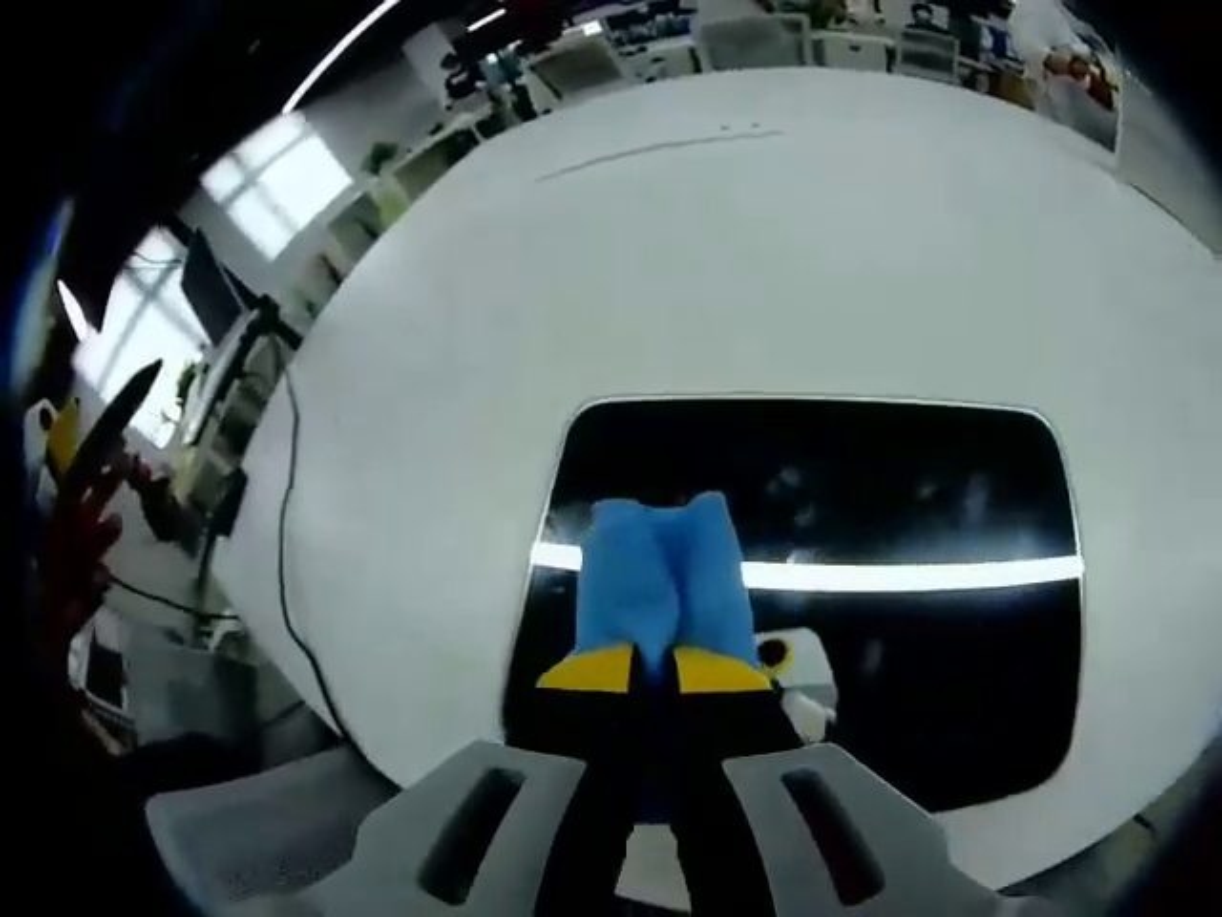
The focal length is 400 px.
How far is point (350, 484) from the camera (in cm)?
24.0
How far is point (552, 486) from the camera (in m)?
0.175
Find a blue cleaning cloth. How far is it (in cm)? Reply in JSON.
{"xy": [659, 583], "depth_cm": 10.9}
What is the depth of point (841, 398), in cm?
14.9
